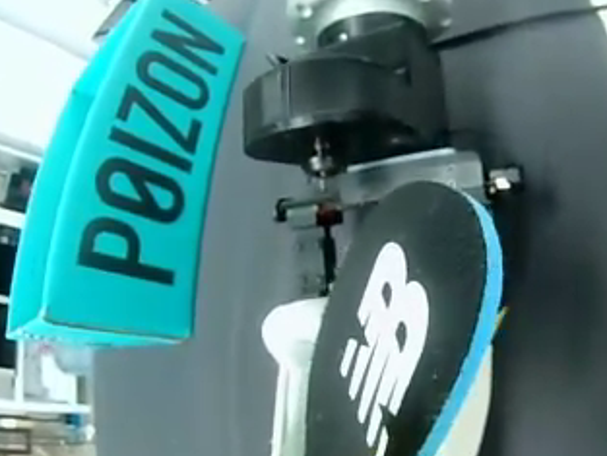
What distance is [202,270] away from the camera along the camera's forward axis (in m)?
0.405

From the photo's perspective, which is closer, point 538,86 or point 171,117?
point 538,86

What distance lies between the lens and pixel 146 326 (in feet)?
1.167

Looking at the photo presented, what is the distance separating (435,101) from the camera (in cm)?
19.6

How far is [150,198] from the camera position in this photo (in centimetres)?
38.5

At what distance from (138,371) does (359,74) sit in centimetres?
43.9

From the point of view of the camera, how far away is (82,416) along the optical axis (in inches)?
92.43

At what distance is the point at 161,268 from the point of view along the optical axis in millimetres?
381

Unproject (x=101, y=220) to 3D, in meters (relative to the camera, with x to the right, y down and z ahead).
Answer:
(-0.185, -0.015, 0.343)

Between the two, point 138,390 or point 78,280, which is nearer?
point 78,280

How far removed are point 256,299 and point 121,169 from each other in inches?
7.23

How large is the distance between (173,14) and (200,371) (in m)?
0.400

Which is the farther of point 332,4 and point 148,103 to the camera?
point 148,103

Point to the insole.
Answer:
[398,330]

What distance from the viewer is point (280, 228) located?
0.345m

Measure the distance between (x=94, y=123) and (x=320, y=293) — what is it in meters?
0.282

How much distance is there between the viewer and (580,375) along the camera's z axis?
6.51 inches

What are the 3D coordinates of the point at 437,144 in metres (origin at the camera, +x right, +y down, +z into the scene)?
(0.063, -0.042, 0.190)
